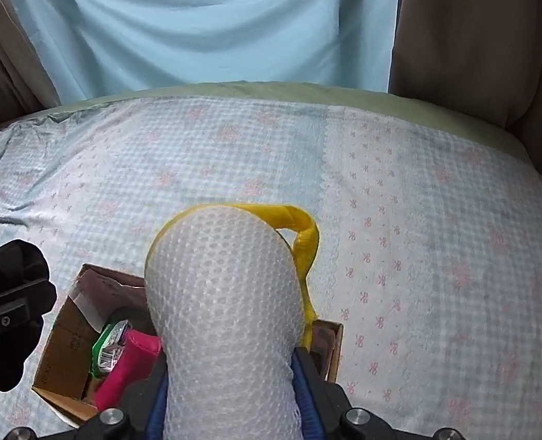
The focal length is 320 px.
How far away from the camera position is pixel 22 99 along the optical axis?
2.891ft

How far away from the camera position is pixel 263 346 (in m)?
0.085

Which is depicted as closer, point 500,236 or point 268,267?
point 268,267

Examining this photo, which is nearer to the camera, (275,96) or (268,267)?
(268,267)

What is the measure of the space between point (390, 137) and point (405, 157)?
2.29 inches

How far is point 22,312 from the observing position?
109mm

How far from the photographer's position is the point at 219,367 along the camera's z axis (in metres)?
0.078

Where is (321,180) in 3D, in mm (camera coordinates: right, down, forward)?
(86, -68, 531)

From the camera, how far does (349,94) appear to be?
2.298 feet

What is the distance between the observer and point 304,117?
0.640 meters

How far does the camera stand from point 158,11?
80.7 centimetres

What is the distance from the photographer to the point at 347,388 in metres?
0.333

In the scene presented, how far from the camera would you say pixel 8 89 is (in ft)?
2.715

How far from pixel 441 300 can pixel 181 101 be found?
68.0 cm

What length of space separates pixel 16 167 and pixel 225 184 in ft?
2.154

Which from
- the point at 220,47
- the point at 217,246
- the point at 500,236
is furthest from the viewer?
the point at 220,47

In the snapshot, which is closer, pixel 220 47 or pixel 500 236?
pixel 500 236

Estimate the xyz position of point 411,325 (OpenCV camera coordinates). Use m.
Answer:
(0.190, 0.130, 0.375)

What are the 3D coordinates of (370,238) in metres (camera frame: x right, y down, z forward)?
(0.149, 0.023, 0.458)

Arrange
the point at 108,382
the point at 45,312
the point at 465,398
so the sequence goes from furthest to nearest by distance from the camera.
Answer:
the point at 465,398 → the point at 108,382 → the point at 45,312

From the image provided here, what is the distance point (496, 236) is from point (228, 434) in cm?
55.4

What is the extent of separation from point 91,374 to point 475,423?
20.44 inches

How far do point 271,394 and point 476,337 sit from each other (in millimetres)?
412
